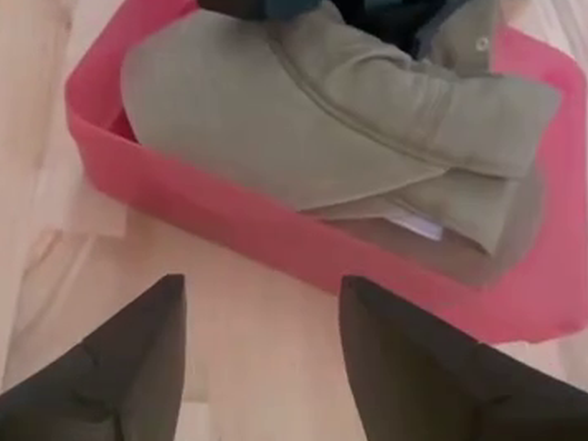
Question: wrist cam: the soft khaki fabric hat at (289,104) above or below the jaws' center line, how far
Answer: Move 1.5 cm up.

Question: Give the lateral move that would center the gripper on the soft khaki fabric hat at (289,104).
Answer: Around 1.9 cm right.

Question: From the fingertips, how far forward (along the gripper axis) is the soft khaki fabric hat at (289,104)?
Answer: Still 13.5 cm.

